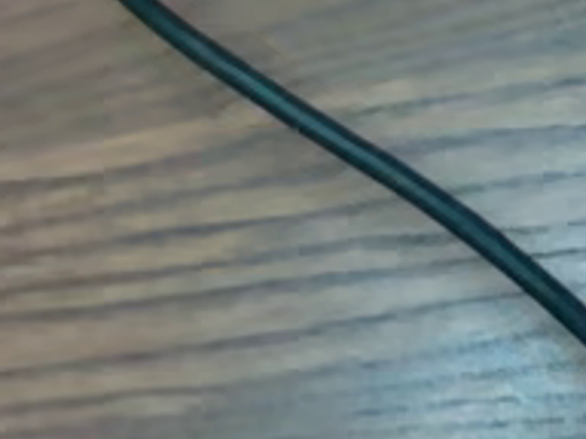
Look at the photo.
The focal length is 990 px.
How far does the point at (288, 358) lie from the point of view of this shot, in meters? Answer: Roughly 0.181 meters from the viewpoint.
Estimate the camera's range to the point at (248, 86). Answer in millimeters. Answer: That's 177 millimeters.
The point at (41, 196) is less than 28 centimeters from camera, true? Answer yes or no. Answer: Yes
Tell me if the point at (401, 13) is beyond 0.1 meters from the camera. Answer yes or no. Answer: Yes
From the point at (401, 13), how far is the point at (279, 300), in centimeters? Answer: I'd say 5.9 centimeters.
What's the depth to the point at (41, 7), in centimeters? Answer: Depth: 21.4 centimeters.
